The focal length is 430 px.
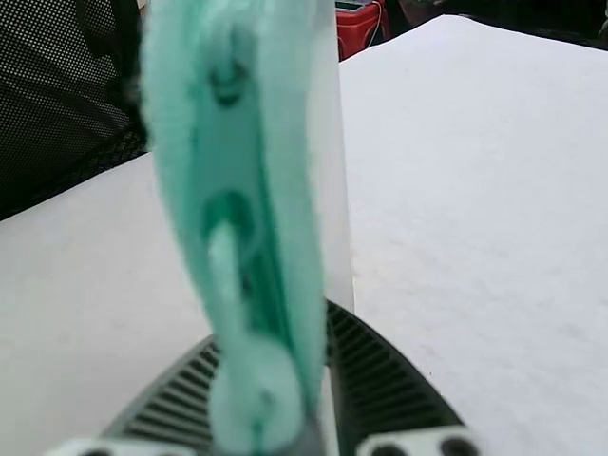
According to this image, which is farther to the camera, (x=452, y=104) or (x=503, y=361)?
(x=452, y=104)

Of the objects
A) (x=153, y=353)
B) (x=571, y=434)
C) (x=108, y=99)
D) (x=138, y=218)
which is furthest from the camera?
(x=108, y=99)

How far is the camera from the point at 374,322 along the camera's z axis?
0.28 metres

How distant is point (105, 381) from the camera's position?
266 mm

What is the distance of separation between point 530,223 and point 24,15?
1.612 feet

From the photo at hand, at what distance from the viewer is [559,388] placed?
23.4 cm

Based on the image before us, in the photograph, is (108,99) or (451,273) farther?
(108,99)

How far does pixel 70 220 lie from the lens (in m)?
0.39

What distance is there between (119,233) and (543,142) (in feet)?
1.28

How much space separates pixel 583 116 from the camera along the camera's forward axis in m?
0.42

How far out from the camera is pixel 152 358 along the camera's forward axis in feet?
0.90

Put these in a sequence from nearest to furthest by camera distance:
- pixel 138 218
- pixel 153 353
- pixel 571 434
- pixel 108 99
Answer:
pixel 571 434
pixel 153 353
pixel 138 218
pixel 108 99

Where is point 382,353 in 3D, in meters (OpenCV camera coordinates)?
(0.019, 0.030, 0.105)

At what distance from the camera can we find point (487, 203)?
0.35m

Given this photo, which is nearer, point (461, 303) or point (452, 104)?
point (461, 303)

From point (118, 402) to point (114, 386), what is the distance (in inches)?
0.47

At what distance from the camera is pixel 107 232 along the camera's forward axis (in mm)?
369

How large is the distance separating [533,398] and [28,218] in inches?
16.69

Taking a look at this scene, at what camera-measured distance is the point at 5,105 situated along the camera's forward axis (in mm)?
445

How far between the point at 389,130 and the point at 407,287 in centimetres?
20.3

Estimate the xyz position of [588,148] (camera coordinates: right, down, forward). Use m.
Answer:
(0.254, -0.072, 0.386)

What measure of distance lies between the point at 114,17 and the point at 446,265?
0.45 meters

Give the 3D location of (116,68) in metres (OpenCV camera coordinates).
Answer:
(-0.230, -0.196, 0.526)
